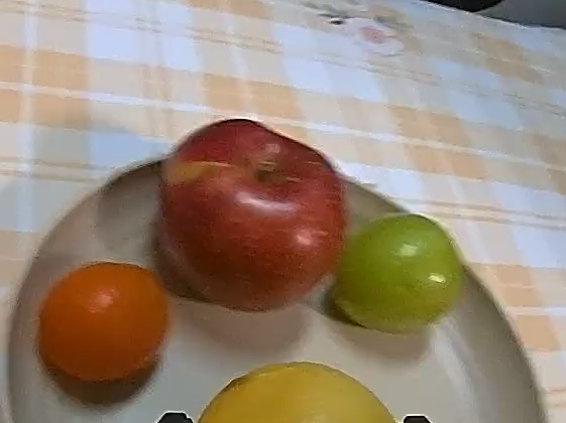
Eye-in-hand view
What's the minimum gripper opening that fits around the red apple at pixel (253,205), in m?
0.059 meters
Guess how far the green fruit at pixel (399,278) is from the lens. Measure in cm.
26.3 centimeters
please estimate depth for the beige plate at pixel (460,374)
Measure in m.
0.292 meters
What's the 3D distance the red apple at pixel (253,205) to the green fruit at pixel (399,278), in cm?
6.3 centimeters
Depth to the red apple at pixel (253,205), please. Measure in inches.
9.1 inches
